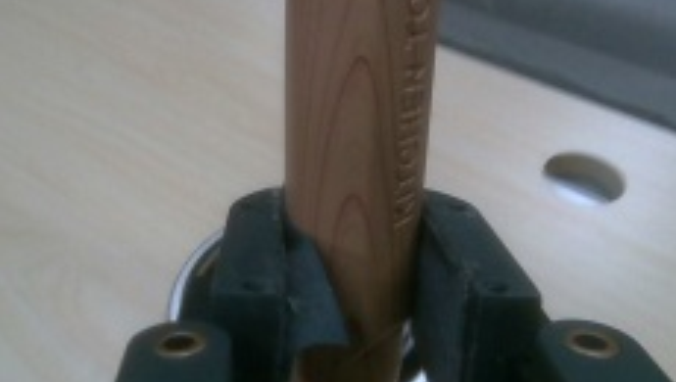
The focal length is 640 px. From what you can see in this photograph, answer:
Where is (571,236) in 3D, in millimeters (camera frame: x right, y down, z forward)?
(135, 27, 383)

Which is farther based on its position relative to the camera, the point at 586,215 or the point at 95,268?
the point at 586,215

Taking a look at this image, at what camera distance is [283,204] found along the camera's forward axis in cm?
10.1

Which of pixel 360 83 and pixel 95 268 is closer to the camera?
pixel 360 83

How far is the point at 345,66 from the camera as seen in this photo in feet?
0.278

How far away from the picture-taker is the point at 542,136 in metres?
0.450

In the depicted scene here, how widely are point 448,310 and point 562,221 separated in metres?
0.329

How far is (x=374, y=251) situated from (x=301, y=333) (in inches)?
0.65

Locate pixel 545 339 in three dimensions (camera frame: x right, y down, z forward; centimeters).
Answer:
(2.4, 1.7, 7.5)

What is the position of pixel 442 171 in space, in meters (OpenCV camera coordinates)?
(0.066, -0.012, 0.418)

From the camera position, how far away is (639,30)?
1898mm

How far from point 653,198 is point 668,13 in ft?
6.014

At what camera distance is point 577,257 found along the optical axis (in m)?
0.370

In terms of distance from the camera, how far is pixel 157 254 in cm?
35.1

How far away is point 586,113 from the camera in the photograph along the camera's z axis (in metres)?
0.474

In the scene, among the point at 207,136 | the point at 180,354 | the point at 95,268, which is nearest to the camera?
the point at 180,354

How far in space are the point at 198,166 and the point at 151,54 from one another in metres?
0.147

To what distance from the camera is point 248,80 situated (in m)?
0.482

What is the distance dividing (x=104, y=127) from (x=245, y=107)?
10.0cm

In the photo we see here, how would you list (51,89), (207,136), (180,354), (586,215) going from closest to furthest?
(180,354)
(586,215)
(207,136)
(51,89)

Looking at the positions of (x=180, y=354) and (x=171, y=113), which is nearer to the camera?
(x=180, y=354)

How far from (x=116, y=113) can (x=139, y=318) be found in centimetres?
18.4

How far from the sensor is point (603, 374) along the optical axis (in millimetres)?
68
